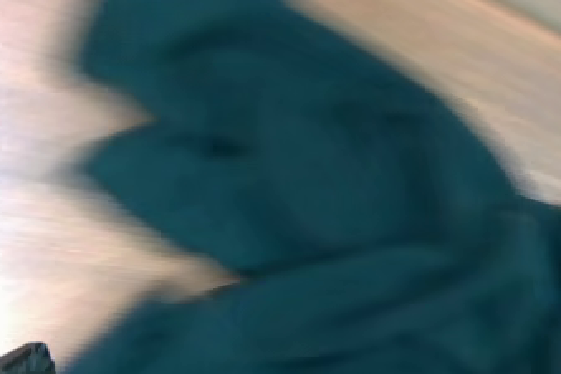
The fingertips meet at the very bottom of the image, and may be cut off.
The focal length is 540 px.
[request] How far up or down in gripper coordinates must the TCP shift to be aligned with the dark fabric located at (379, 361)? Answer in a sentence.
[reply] The up/down offset of the dark fabric located at (379, 361) from the tool axis, in the end effector's frame, is 0.157 m down.
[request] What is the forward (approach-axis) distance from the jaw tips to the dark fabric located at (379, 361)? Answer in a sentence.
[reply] The along-axis distance from the fingertips to the dark fabric located at (379, 361) works out to 0.160 m.
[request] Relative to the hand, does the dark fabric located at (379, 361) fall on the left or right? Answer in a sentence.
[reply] Relative to the end effector, the dark fabric located at (379, 361) falls on the right.
